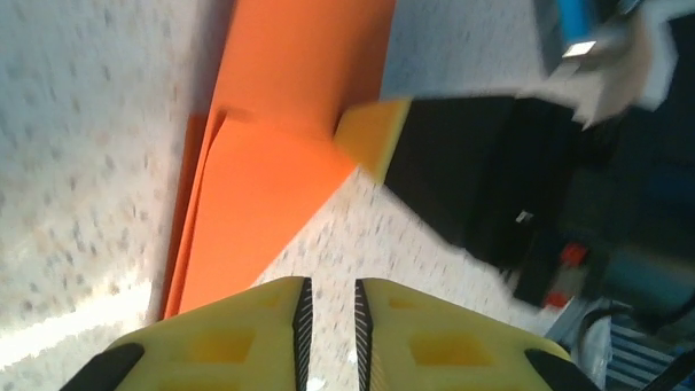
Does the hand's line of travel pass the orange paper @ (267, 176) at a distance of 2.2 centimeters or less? no
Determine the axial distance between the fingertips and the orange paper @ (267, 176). 7.9 centimeters
